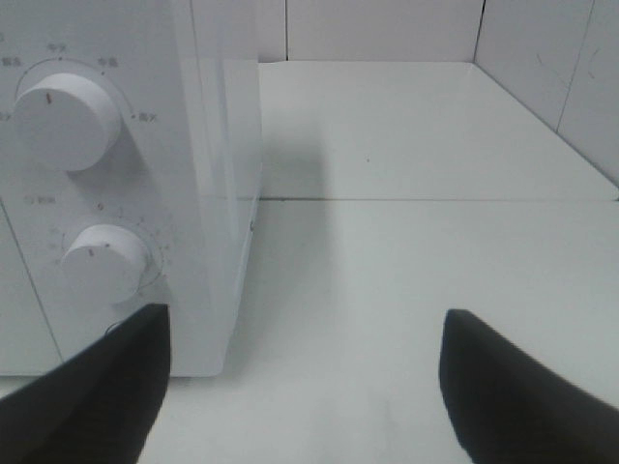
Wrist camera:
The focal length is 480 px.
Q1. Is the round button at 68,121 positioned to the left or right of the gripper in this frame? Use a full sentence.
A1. Horizontally, the round button at 68,121 is offset from the gripper to the left.

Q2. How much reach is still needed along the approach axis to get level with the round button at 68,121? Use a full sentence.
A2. Projected onto the approach axis, the distance from the fingertips to the round button at 68,121 comes to 9.0 cm.

